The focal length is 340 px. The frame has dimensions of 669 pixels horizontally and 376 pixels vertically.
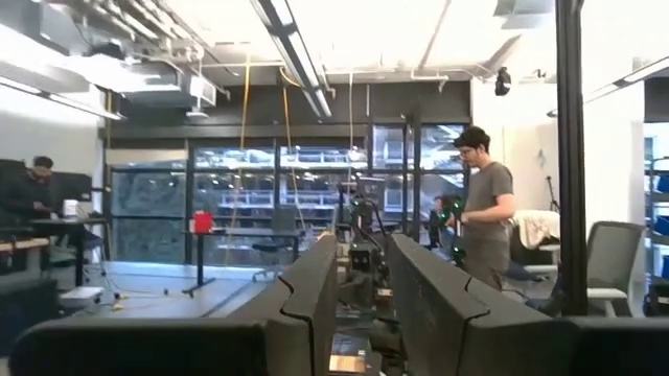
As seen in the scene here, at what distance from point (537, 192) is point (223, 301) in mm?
4137

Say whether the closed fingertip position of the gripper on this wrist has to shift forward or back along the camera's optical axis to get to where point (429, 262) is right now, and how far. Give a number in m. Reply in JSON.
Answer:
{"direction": "back", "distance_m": 0.026}

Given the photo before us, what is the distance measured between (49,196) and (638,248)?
483.5cm

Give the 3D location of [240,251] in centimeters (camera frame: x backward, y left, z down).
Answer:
(-471.9, 133.5, 83.4)

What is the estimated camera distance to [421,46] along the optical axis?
407.1 centimetres

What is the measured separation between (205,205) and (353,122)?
244.8cm

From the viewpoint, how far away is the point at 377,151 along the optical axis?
15.257 ft

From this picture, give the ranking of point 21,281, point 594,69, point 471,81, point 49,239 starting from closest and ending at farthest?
point 21,281, point 49,239, point 594,69, point 471,81

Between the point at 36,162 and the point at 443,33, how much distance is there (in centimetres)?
464.1

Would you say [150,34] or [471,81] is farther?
[471,81]

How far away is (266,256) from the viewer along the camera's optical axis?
4.685 meters

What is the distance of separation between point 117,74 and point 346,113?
113.54 inches

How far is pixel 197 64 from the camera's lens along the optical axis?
162.14 inches

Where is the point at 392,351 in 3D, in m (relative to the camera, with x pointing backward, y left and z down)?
(-0.712, -0.118, 0.338)

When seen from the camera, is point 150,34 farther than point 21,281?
Yes

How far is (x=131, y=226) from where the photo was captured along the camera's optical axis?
4.975 metres

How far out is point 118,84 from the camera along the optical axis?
4.053 metres

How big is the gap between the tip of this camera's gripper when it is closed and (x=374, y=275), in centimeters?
54.3

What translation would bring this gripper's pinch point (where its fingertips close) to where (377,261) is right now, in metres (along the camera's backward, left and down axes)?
(-0.528, -0.067, 0.113)

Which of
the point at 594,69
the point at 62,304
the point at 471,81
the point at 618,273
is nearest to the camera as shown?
the point at 618,273

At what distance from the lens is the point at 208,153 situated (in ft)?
16.267

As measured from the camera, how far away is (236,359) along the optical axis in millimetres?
36

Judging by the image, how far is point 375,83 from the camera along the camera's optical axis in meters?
4.863

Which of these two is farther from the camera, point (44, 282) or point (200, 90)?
point (200, 90)

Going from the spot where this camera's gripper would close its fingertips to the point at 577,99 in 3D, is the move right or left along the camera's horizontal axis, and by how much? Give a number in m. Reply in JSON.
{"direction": "right", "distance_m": 0.473}

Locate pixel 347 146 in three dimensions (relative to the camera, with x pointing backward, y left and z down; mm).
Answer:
(-4799, -153, -631)

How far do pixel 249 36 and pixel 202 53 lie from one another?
0.612 m
